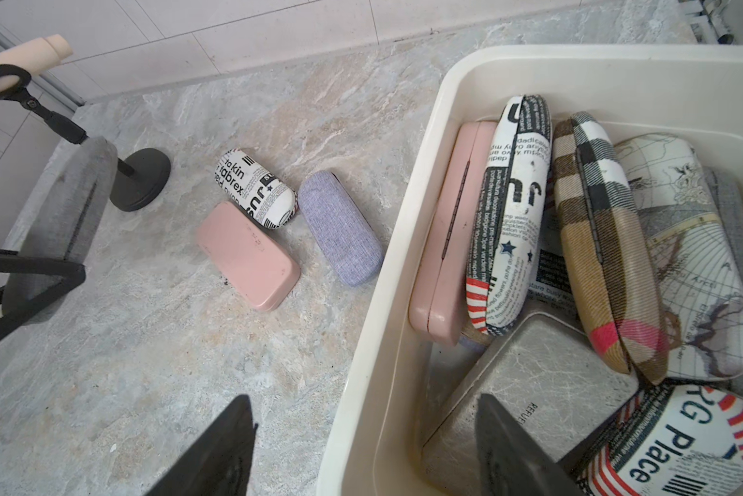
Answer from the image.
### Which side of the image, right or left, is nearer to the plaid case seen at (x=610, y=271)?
right

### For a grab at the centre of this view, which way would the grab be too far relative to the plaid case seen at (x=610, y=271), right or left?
left

